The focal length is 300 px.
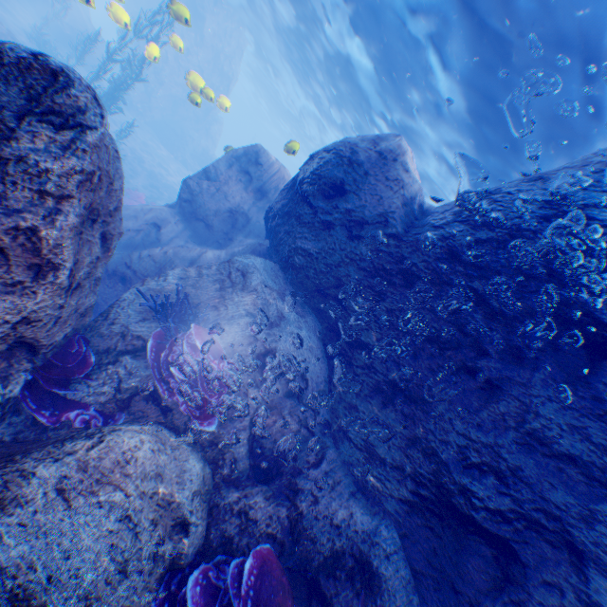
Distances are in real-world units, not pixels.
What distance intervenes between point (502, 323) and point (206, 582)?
15.4 feet

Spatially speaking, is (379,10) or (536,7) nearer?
(536,7)

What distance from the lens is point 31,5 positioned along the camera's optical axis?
23797mm

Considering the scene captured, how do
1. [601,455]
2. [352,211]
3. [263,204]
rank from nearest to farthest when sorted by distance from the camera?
[601,455]
[352,211]
[263,204]

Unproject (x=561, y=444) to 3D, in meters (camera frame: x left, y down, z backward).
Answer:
(-3.08, 1.68, -3.62)

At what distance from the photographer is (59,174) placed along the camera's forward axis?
98.7 inches

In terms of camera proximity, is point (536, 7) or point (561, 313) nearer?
point (561, 313)

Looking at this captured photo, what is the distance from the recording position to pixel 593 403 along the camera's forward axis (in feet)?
12.1

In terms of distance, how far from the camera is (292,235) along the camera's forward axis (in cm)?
638

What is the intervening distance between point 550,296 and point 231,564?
4.94m

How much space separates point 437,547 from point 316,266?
15.0 feet

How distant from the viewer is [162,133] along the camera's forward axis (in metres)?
30.2

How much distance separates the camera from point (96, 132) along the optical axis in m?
2.66

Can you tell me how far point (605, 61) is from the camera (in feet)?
20.7

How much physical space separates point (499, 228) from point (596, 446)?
2.92m

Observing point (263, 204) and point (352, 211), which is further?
point (263, 204)

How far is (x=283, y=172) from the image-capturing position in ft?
35.6

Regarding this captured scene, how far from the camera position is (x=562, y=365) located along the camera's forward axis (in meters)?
3.97

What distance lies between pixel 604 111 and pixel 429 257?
6.53 m

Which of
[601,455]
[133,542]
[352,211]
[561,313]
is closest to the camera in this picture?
[133,542]

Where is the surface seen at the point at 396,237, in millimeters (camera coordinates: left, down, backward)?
(-1622, -1144, -5270)

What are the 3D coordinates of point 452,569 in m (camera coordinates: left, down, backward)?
(-1.78, 3.17, -3.62)

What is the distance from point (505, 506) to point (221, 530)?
335cm
